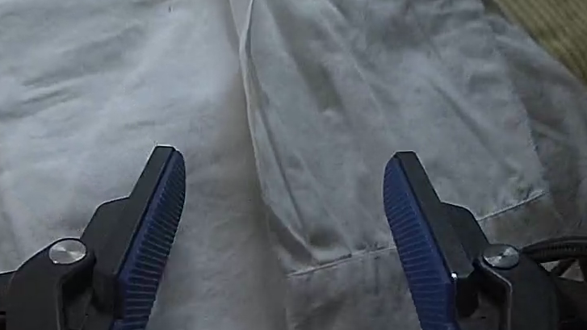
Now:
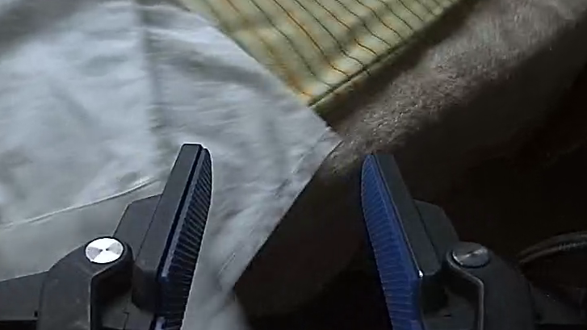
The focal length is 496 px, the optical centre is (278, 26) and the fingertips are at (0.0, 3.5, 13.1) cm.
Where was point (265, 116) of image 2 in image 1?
[581, 112]
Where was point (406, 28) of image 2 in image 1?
out of view
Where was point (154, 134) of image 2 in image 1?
[537, 151]
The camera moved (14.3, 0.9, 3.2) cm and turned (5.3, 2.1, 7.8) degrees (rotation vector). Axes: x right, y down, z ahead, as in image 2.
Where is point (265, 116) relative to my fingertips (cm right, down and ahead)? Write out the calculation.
Same point in image 1: (581, 112)
Lens distortion: too large to triangulate
Depth by eye ~ 16.5 cm
Right of the camera = (x - centre x) * depth / focal length = (265 - 278) * 16.5 / 496 = -0.4 cm
Down from the camera = (y - centre y) * depth / focal length = (116 - 26) * 16.5 / 496 = 3.0 cm
From the fingertips = (right, down, depth) - fingertips = (-0.4, 3.0, 16.5) - (0.0, 3.5, 13.1) = (-0.4, -0.5, 3.4) cm
Between the fingers? no
